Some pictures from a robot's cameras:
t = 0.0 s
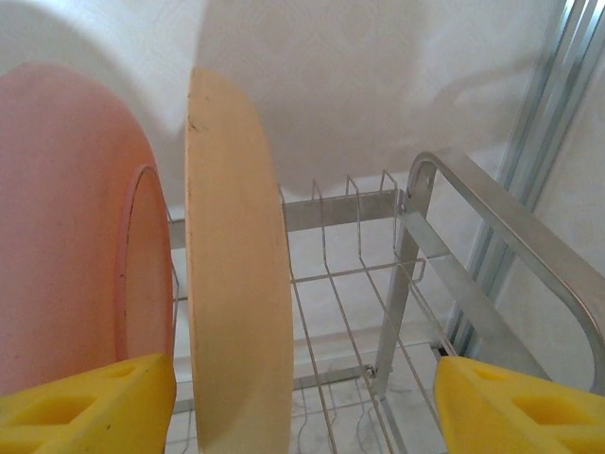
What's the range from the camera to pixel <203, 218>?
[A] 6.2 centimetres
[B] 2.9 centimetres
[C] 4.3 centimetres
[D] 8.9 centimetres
D
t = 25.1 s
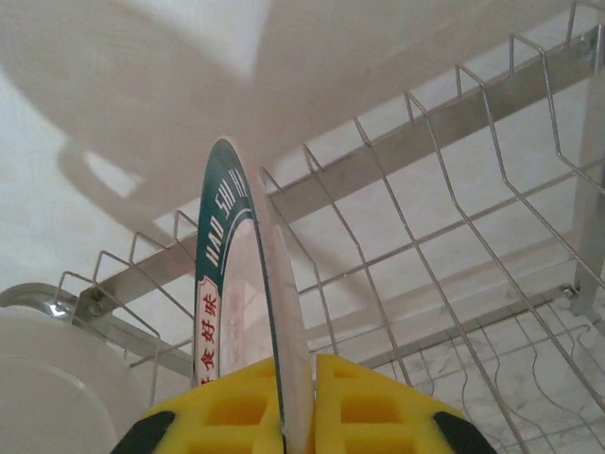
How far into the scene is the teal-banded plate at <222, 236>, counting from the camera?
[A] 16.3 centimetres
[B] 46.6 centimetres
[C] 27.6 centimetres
A
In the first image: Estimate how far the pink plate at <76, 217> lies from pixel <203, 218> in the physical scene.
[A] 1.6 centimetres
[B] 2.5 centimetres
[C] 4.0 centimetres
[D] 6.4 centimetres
C
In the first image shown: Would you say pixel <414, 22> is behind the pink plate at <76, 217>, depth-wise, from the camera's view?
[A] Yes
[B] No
A
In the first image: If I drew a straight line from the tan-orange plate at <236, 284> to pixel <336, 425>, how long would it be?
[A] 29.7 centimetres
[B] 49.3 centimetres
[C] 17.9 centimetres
B
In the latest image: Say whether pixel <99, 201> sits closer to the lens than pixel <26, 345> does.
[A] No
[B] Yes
A
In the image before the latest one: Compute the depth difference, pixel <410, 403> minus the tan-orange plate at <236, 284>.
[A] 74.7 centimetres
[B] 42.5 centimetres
B
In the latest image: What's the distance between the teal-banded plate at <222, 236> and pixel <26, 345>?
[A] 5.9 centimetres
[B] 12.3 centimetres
B
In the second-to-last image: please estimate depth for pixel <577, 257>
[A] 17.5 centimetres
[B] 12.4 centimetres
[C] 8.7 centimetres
A
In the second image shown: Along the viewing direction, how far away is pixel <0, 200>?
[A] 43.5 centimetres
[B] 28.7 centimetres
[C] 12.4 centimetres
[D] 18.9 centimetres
B
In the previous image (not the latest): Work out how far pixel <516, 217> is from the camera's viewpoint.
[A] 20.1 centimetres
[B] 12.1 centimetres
A
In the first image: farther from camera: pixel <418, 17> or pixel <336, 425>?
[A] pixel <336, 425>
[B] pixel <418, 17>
A
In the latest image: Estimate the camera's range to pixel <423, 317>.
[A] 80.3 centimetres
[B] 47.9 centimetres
B
